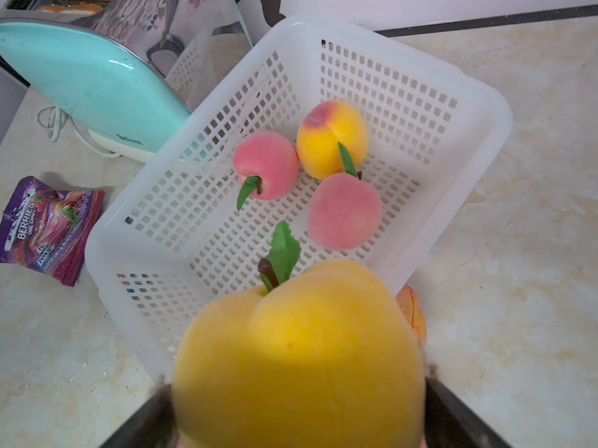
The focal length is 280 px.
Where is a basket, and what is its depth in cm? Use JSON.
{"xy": [174, 252], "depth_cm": 35.3}
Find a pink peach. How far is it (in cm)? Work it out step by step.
Location: (345, 209)
Opposite edges: (312, 198), (376, 230)
Size in pixels = sqrt((376 - 312)^2 + (230 - 198)^2) = 72 px
Physical size ≈ 7.1 cm
Distance from the camera = focal length * physical size / size in pixels = 280 * 7.1 / 72 = 27.6 cm
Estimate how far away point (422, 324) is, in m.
0.245
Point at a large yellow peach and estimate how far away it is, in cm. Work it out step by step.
Location: (334, 125)
Opposite edges: (297, 151), (366, 123)
Size in pixels = sqrt((366 - 297)^2 + (151 - 123)^2) = 74 px
Physical size ≈ 8.0 cm
Distance from the camera = focal length * physical size / size in pixels = 280 * 8.0 / 74 = 30.3 cm
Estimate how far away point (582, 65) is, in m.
0.333
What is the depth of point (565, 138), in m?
0.313
